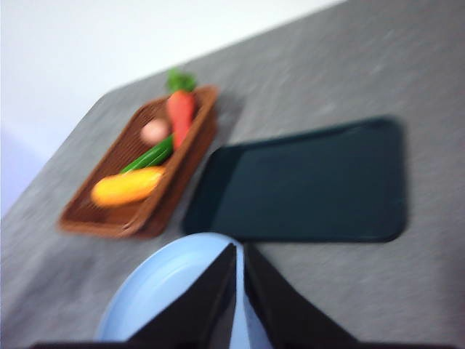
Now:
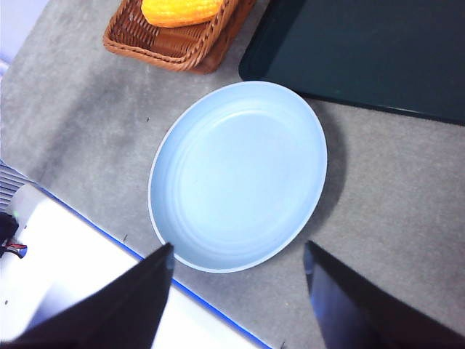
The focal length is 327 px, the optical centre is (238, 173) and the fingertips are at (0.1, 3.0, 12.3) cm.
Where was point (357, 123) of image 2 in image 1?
[287, 257]
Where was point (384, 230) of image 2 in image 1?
out of view
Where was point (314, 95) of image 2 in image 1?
[251, 237]
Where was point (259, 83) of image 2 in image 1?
[196, 237]
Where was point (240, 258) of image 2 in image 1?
out of view
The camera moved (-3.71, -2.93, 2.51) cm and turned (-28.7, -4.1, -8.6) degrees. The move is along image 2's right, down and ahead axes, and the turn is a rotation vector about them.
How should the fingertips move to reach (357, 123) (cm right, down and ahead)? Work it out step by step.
Match in image 1: (287, 257)
Lens distortion: small
Without the rotation = (287, 257) rotated by (28.7, 4.1, 8.6) degrees = (311, 99)
Shift in x = 311 - 357 = -46 px
Pixels from centre = 311 - 238 = 73 px
Depth = (focal length * move right - pixels from centre * move ahead) / shift = (327 * (-3.71) - 73 * 2.51) / (-46) = (-1213.17 - 183.23) / (-46) = -1396.4 / (-46) = 30.4 cm
Right of the camera = (x - centre x) * depth / focal length = (357 - 238) * 30.4 / 327 = 11.1 cm
Down from the camera = (y - centre y) * depth / focal length = (123 - 173) * 30.4 / 327 = -4.6 cm
From the fingertips = (right, down, depth) - fingertips = (11.1, -4.6, 30.4) - (0.1, 3.0, 12.3) = (11.0, -7.6, 18.1) cm
Between the fingers? no
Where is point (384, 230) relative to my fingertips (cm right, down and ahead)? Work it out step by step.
Match in image 1: out of view, so can't triangulate
Depth ≈ 26.2 cm
Right of the camera = (x - centre x) * depth / focal length = (384 - 238) * 26.2 / 327 = 11.7 cm
Down from the camera = (y - centre y) * depth / focal length = (230 - 173) * 26.2 / 327 = 4.6 cm
From the fingertips = (right, down, depth) - fingertips = (11.7, 4.6, 26.2) - (0.1, 3.0, 12.3) = (11.6, 1.6, 13.9) cm
Between the fingers? no
